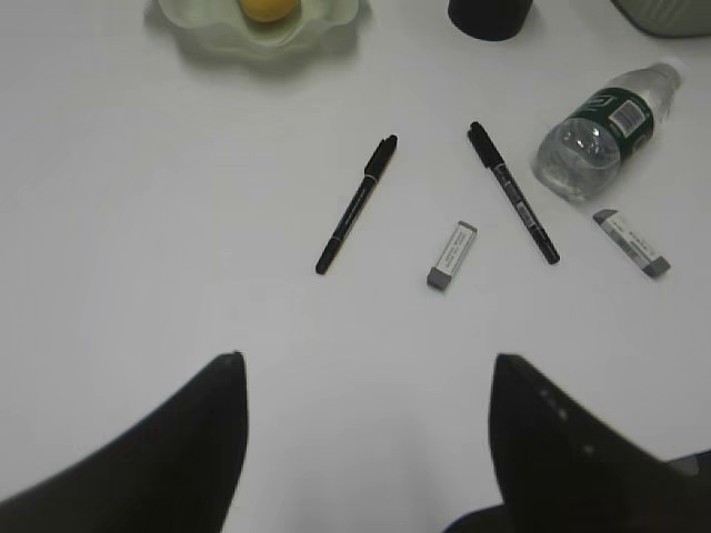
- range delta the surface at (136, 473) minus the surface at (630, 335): -12.3 inches
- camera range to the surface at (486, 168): 17.9 inches
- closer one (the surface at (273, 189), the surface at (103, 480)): the surface at (103, 480)
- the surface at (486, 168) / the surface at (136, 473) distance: 16.3 inches
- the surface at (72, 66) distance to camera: 18.3 inches
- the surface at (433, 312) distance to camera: 15.0 inches
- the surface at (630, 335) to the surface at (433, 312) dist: 5.5 inches
